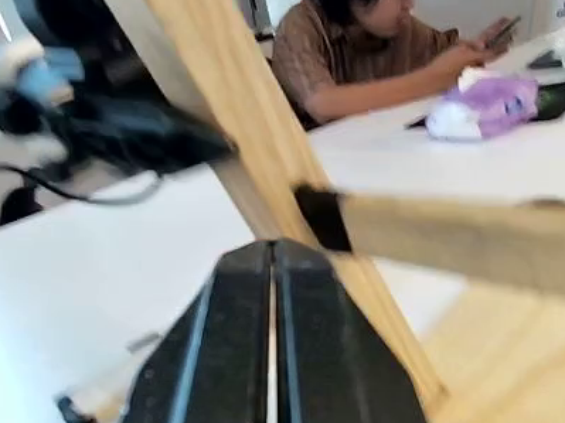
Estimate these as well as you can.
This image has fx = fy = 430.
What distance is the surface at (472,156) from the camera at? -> 22.2 in
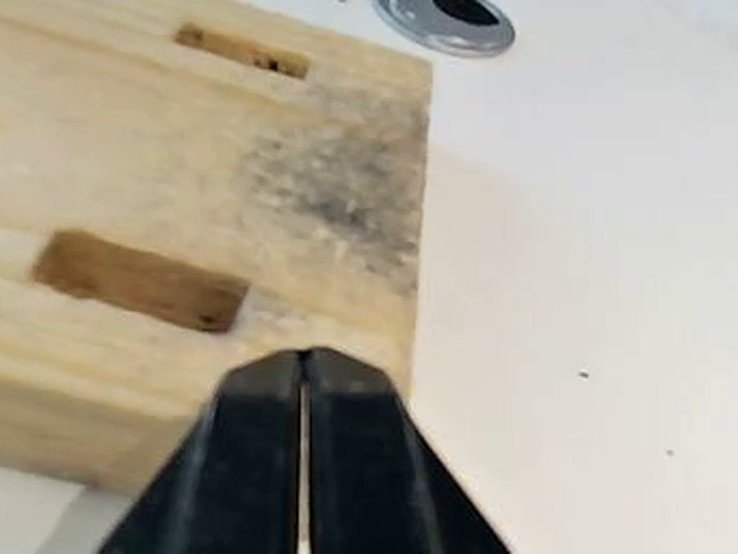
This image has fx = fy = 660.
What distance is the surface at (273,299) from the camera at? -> 4.6 in
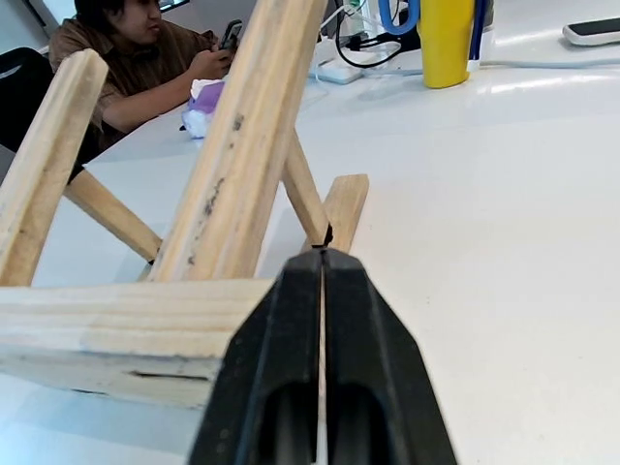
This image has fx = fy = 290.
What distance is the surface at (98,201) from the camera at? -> 9.1 in
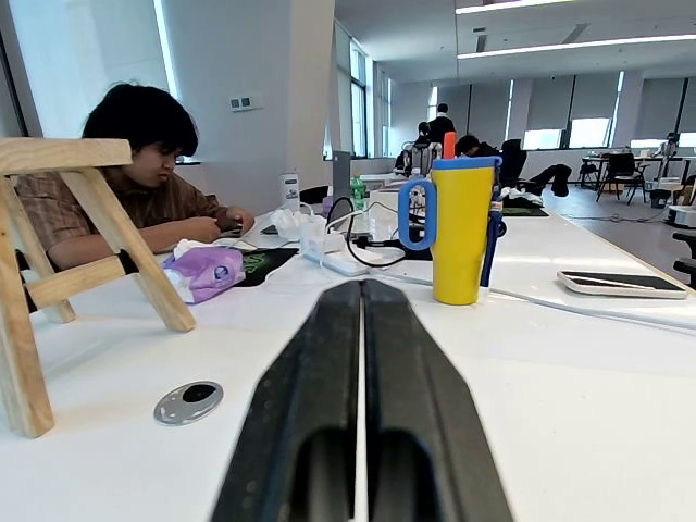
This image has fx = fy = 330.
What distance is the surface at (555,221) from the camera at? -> 42.5 in
